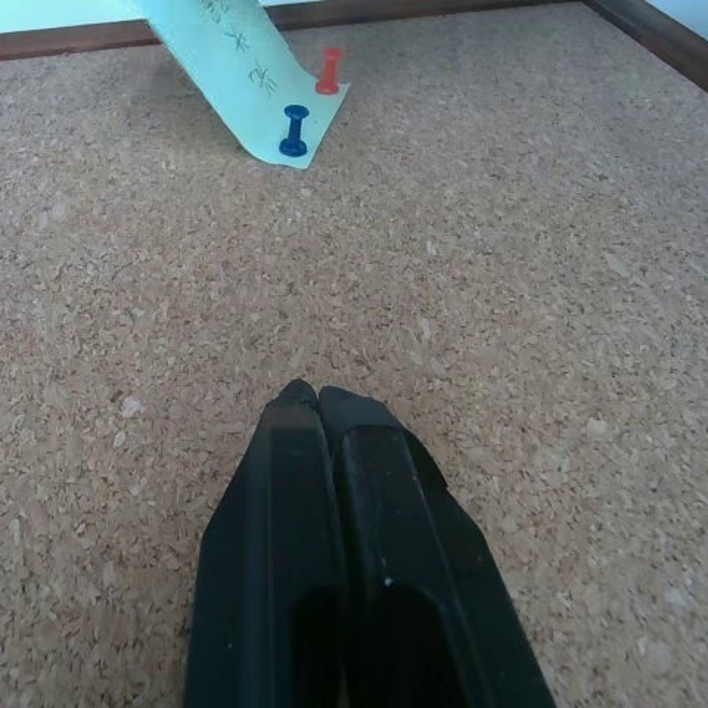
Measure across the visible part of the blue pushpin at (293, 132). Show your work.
Real span ≈ 1.3 cm
Edge pixels: (292, 157), (295, 105)
Span in the image = sqrt((295 - 292)^2 + (157 - 105)^2) = 52 px
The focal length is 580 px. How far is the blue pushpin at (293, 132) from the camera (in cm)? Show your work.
Distance = focal length * real span / span in the image = 580 * 1.3 / 52 = 14.5 cm
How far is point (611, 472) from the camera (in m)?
0.097
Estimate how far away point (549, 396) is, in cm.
10.7
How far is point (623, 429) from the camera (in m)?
0.102
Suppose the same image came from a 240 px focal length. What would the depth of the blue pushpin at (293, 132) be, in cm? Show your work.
Distance = focal length * real span / span in the image = 240 * 1.3 / 52 = 6.0 cm
